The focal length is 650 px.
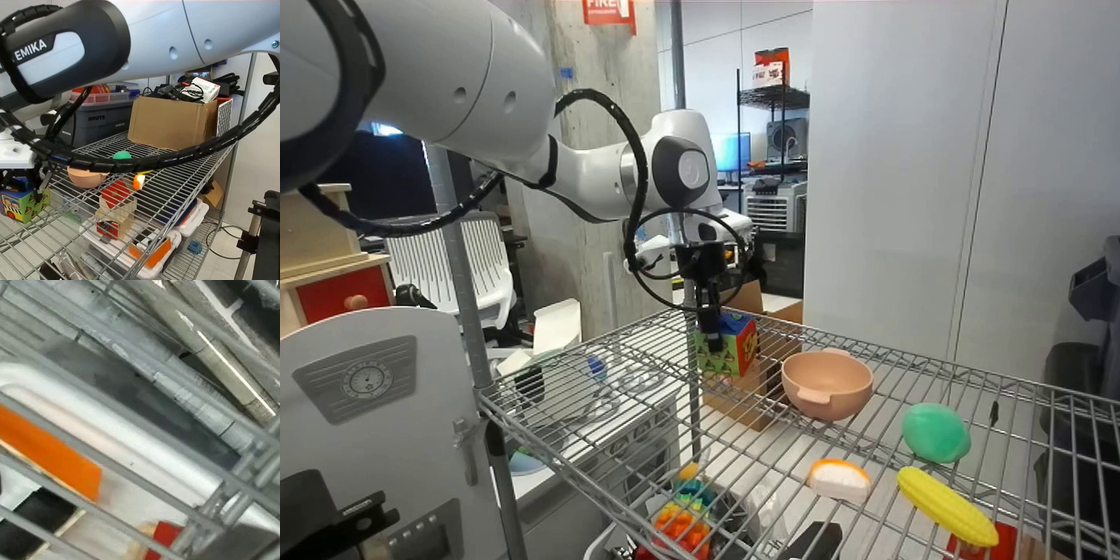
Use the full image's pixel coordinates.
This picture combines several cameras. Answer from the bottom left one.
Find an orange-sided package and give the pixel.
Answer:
(42, 450)

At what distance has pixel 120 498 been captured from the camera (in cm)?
74.1

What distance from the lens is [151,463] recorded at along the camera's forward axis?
28.30 inches

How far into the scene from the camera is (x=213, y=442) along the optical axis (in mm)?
819

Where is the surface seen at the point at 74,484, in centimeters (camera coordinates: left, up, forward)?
(6.6, -6.8, 70.1)

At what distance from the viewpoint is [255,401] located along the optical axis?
80.5cm

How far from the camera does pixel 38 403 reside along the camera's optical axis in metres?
0.71

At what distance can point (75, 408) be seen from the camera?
70.7 centimetres

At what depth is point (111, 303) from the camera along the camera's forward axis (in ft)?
2.65

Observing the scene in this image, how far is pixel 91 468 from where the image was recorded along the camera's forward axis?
0.73 meters

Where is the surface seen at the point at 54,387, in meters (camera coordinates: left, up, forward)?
(0.084, 0.033, 0.706)
